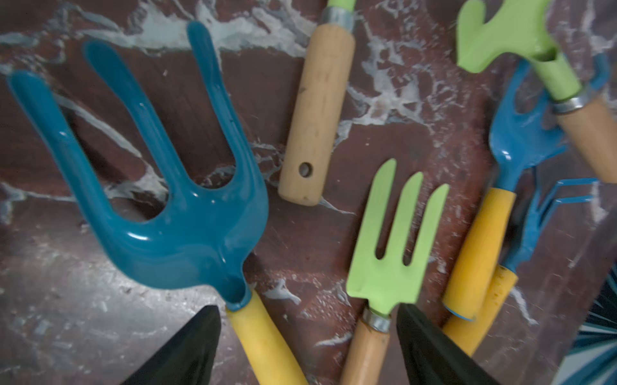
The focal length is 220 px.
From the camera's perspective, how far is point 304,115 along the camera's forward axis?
0.104m

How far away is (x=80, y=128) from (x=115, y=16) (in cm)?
4.6

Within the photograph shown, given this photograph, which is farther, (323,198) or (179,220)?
(323,198)

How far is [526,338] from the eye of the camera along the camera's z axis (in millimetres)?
263

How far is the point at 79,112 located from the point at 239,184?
70 millimetres

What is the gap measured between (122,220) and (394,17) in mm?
175

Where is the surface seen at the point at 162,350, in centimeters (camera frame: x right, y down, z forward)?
(-4.5, 4.7, 6.7)

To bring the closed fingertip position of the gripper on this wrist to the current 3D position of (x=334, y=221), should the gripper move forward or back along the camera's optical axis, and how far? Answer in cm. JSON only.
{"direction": "forward", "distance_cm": 4.7}

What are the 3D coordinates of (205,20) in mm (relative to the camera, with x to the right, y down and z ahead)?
(-47, -74, 99)

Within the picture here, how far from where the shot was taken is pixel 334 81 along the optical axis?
0.334 ft

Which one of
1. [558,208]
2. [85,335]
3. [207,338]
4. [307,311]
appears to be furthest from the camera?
[558,208]

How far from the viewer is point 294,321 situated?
0.478 ft

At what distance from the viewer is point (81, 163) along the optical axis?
0.293ft

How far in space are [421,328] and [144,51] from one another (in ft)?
0.499

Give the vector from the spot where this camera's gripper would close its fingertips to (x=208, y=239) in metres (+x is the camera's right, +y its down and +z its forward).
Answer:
(-0.047, -0.029, 0.007)

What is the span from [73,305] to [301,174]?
123 mm

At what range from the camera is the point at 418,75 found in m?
0.143

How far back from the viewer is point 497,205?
16.9 centimetres

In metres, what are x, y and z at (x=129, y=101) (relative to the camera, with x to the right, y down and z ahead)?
(-0.077, -0.037, 0.093)

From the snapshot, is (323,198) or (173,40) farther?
(323,198)

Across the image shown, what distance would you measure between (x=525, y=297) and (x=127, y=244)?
369 mm

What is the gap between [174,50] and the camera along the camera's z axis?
98 mm

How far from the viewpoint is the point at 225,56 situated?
0.344 ft

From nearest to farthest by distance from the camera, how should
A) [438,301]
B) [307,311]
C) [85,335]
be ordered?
[85,335] < [307,311] < [438,301]

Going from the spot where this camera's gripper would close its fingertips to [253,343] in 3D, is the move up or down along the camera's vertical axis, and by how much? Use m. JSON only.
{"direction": "down", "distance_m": 0.025}

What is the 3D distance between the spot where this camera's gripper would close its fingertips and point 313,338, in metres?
0.076
